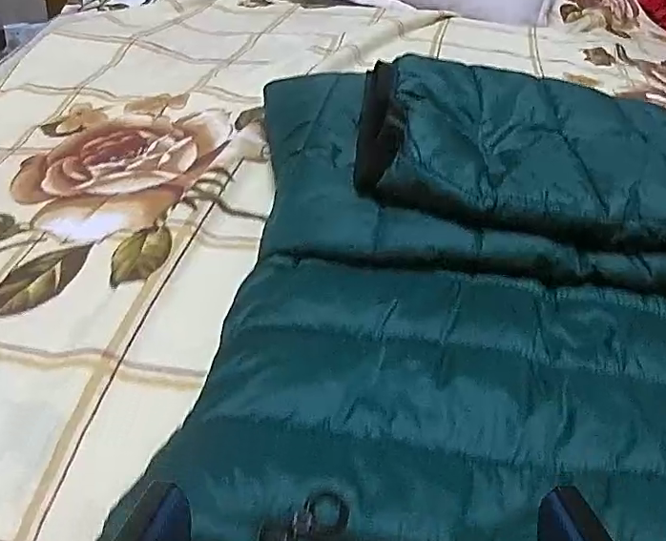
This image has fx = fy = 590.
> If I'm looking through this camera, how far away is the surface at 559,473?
I'd estimate 17.9cm.
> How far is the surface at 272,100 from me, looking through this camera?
Somewhere near 36.3cm.
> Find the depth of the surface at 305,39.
Close to 59.4cm.
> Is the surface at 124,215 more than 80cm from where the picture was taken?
No
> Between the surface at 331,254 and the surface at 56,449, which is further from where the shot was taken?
The surface at 331,254 is further away.
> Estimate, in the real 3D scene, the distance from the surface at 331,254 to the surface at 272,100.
approx 14.7cm
